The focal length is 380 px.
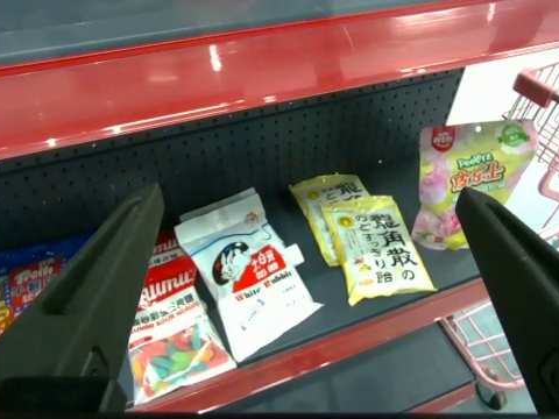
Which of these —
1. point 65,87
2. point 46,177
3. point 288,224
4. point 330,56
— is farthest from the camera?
point 288,224

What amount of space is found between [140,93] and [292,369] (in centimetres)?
43.1

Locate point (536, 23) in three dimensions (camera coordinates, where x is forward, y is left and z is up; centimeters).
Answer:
(26.0, -17.5, 12.7)

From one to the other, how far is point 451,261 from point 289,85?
0.49 m

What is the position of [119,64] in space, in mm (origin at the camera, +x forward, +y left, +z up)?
(193, 80, 72)

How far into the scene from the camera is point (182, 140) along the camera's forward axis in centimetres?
57.7

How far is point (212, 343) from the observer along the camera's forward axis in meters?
0.50

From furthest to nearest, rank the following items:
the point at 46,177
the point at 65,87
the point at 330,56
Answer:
the point at 46,177 → the point at 330,56 → the point at 65,87

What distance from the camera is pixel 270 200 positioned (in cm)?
69.6

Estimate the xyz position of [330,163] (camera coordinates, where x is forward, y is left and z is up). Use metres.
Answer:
(0.715, -0.094, 0.085)

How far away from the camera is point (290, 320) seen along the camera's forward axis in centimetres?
52.3

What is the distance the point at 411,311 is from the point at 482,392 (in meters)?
0.52

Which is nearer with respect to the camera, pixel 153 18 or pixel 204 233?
pixel 153 18

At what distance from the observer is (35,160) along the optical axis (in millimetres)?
518

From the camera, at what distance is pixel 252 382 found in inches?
19.64

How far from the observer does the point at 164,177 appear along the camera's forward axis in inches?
23.87

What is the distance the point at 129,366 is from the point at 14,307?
7.24 inches

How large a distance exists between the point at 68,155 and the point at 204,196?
21.4 centimetres

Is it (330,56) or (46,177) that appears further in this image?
(46,177)

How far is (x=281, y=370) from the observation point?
0.51 metres

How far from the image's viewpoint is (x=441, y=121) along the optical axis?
749 millimetres

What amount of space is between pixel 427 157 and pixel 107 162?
458 millimetres

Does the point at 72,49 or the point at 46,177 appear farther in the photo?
the point at 46,177
